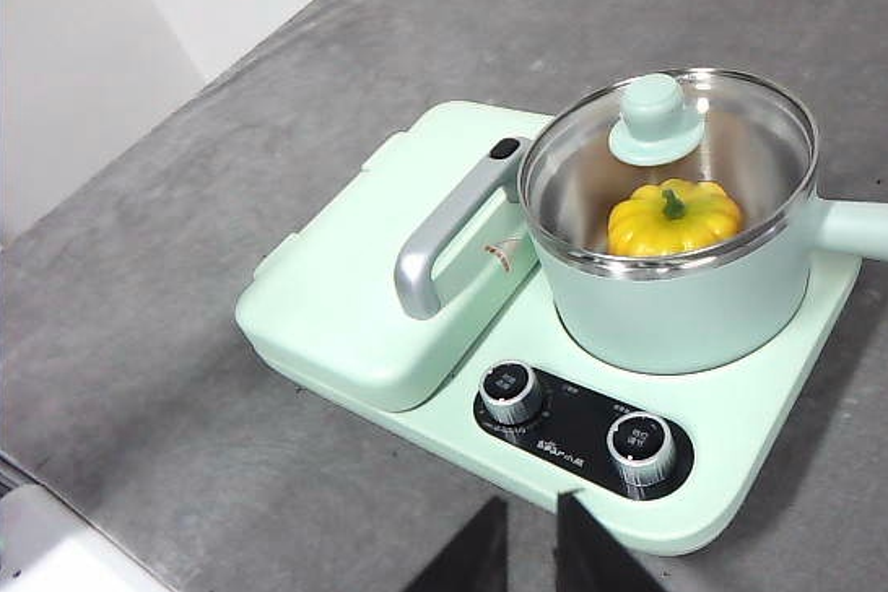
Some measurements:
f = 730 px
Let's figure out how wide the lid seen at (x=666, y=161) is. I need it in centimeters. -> 10 centimeters
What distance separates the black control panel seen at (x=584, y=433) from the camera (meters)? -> 0.40 meters
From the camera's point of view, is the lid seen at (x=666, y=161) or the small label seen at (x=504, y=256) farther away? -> the small label
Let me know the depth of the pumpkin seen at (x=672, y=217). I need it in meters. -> 0.42 meters
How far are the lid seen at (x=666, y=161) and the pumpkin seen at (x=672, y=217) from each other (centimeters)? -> 5 centimeters
